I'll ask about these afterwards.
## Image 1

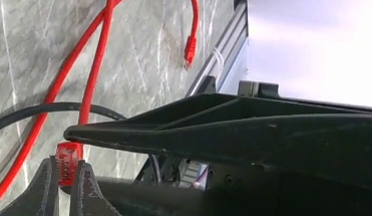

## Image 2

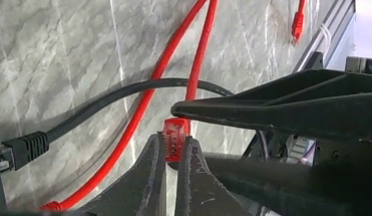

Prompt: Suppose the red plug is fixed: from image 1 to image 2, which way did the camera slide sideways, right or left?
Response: left

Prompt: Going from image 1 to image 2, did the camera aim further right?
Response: no

